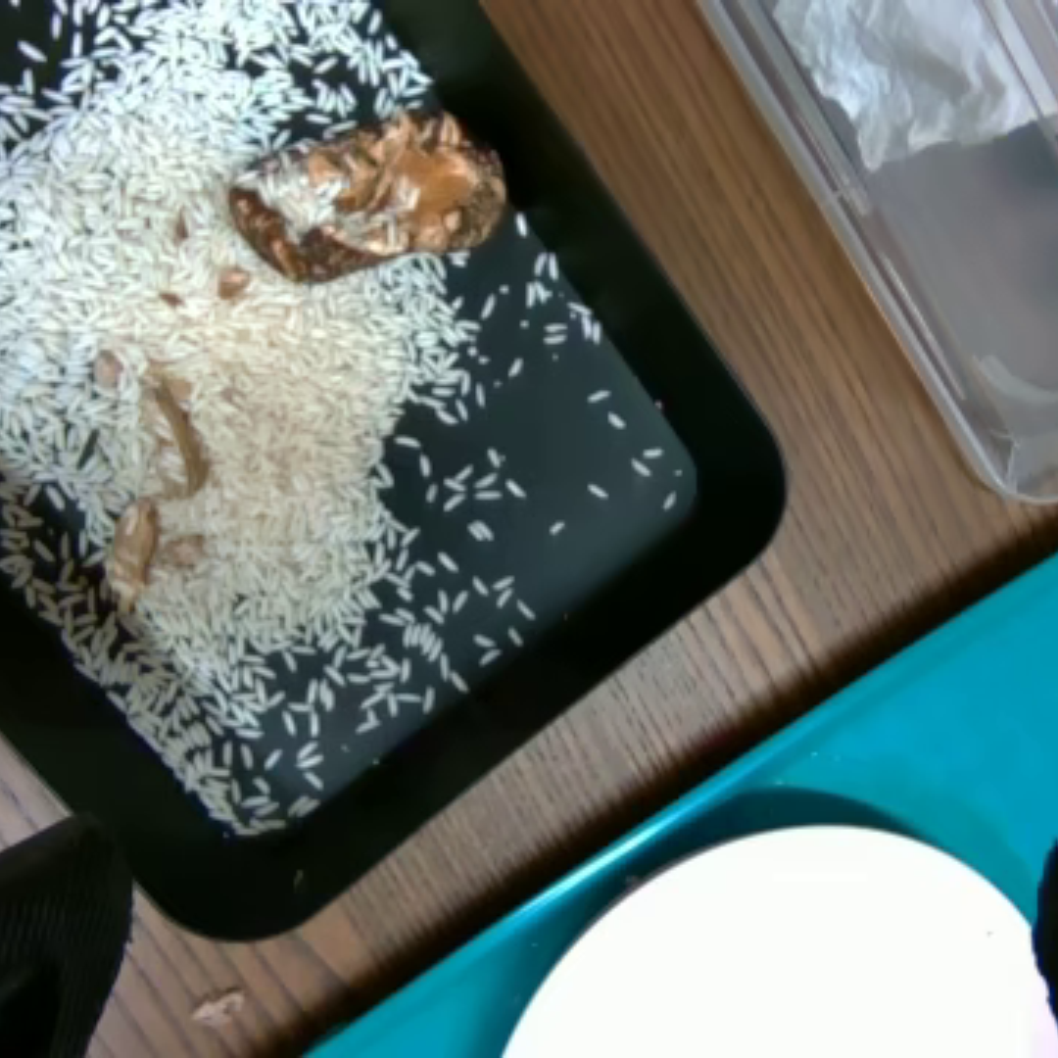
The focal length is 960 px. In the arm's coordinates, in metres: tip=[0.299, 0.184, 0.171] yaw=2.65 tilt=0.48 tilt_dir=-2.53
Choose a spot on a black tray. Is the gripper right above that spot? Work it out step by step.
Black tray: at (242, 886)
Going straight down, the gripper lands at: (440, 633)
Error right in the image ≈ -0.051 m
Error up in the image ≈ -0.061 m
Image right, in the arm's axes = (cos(yaw), sin(yaw)) = (cos(2.65), sin(2.65)) = (-0.882, 0.472)
Image up, in the arm's axes = (-sin(yaw), cos(yaw)) = (-0.472, -0.882)
Move = error right × image right + error up × image up = -0.051 × (-0.882, 0.472) + (-0.061) × (-0.472, -0.882) = (0.074, 0.030) m
Goal = tip + move = (0.299, 0.184) + (0.074, 0.030) = (0.373, 0.214) m
Length of the move = √(0.074² + 0.030²) = 0.080 m
Lined up (within 0.02 m)? 0.080 ≥ 0.02, so no
